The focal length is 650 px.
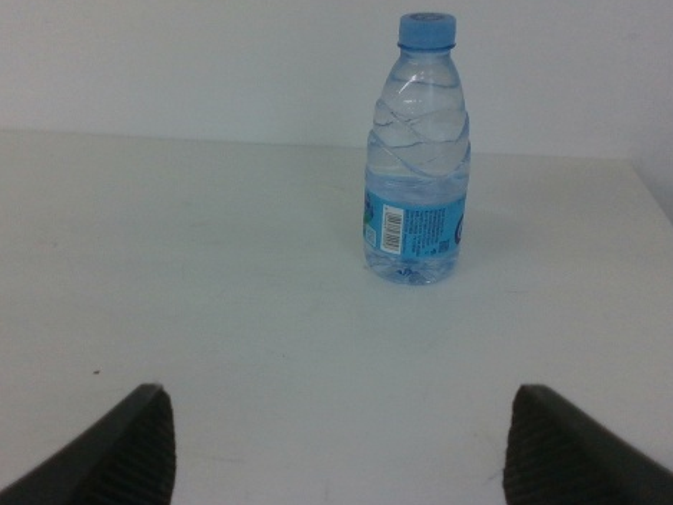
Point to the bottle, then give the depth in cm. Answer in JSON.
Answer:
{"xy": [416, 151], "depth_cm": 38.0}

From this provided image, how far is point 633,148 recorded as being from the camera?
620 millimetres

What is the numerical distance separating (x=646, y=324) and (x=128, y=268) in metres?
0.33

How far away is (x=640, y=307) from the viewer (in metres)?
0.41

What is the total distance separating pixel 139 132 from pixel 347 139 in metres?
0.21

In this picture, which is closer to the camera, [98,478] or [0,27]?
[98,478]

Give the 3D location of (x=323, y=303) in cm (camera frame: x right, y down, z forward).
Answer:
(-0.8, 3.2, 41.2)

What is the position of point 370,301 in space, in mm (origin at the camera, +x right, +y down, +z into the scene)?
(22, 32, 414)

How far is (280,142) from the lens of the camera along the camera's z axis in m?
0.65

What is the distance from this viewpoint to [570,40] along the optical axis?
57.4 centimetres

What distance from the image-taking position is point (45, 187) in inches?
21.87

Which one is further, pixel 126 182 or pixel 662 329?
pixel 126 182

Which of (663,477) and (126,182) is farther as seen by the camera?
(126,182)

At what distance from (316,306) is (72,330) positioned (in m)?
0.15

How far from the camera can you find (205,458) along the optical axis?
30.0 centimetres

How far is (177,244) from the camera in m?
0.48

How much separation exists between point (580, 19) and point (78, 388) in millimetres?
491

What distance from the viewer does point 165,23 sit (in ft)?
1.97
